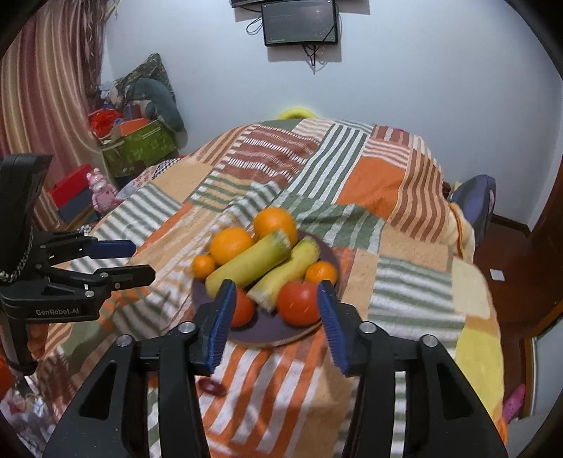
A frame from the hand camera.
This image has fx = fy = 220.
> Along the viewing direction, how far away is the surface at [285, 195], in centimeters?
About 42.8 centimeters from the camera.
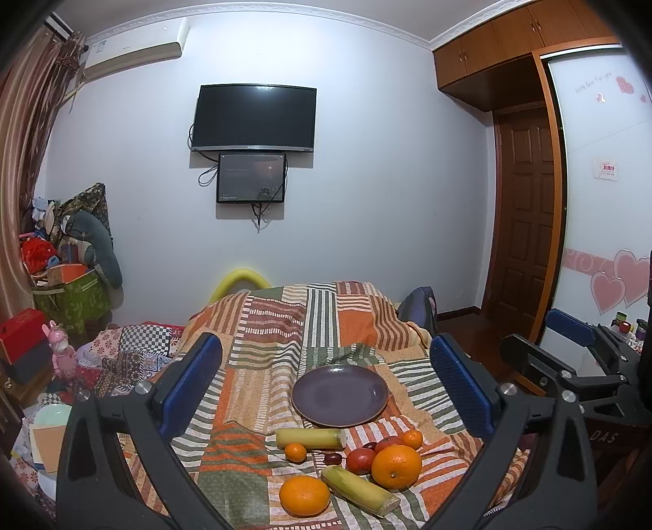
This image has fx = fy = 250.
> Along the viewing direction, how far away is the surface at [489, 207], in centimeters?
About 200.0 centimeters from the camera.
